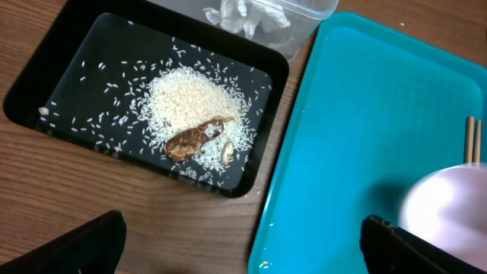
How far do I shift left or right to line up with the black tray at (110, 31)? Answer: left 0.173 metres
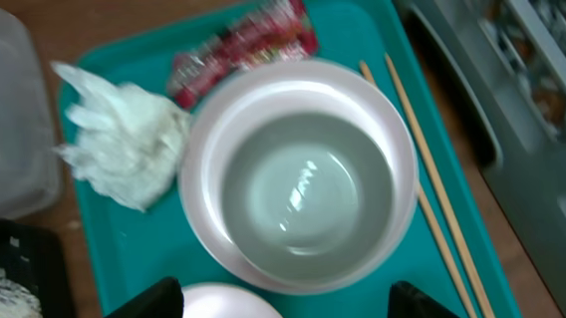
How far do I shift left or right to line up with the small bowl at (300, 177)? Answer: right 0.011 metres
